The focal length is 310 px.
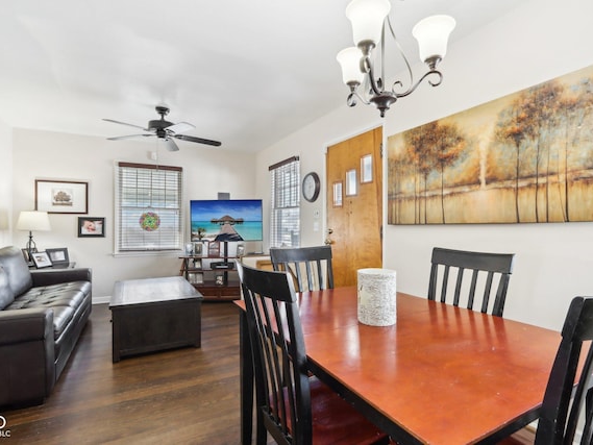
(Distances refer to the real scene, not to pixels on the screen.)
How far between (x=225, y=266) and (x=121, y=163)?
7.59 feet

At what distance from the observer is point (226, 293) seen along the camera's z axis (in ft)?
15.5

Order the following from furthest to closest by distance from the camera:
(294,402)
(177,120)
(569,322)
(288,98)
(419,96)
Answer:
(177,120)
(288,98)
(419,96)
(294,402)
(569,322)

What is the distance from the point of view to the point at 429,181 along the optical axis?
7.91ft

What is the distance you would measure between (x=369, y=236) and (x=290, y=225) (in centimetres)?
176

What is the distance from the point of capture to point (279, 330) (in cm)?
104

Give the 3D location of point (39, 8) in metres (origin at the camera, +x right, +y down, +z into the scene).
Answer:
(-1.59, -1.32, 1.90)

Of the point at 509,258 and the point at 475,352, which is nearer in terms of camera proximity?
the point at 475,352

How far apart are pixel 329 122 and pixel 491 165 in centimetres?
208

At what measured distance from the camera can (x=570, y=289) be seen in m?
1.68

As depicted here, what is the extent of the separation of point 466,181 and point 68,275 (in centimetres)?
433

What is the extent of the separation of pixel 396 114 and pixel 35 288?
4.25 meters

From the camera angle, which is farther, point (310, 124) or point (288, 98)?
point (310, 124)

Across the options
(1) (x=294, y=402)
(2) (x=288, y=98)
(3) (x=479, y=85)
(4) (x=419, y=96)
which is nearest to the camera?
(1) (x=294, y=402)

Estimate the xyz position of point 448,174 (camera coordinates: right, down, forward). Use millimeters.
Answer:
(1125, -355, 2277)

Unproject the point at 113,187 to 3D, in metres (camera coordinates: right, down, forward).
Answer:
(-2.89, -0.56, 4.85)

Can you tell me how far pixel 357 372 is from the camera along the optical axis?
2.98 ft

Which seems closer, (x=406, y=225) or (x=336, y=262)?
(x=406, y=225)

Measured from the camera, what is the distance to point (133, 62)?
8.28 feet

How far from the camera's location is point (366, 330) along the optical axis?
1255mm

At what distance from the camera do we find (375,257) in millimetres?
3017

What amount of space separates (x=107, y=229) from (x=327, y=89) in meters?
3.98

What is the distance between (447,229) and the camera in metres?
2.33
